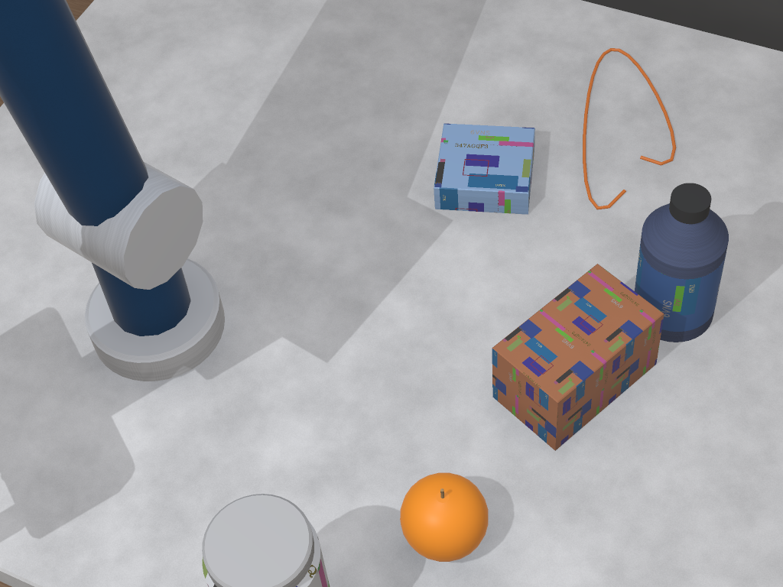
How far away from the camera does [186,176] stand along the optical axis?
1.27m

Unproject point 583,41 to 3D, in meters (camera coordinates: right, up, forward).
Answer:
(0.189, 0.247, 1.341)

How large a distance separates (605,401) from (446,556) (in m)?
0.19

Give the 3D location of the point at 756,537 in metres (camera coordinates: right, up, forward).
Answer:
(0.270, -0.180, 1.008)

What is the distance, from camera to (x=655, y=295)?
1081mm

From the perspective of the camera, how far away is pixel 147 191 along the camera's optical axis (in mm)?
997

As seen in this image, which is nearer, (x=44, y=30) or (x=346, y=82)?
(x=44, y=30)

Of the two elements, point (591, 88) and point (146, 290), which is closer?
point (146, 290)

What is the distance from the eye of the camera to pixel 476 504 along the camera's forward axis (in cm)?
98.3

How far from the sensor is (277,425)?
1095 millimetres

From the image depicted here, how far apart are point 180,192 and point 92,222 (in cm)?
6.8

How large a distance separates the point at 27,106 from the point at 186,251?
0.21m

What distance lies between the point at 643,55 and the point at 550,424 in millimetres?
452

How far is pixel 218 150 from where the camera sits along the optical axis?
1284 millimetres

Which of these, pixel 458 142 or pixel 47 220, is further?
pixel 458 142

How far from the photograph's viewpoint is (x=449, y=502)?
97.6cm

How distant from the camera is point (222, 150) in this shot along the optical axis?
1284 mm
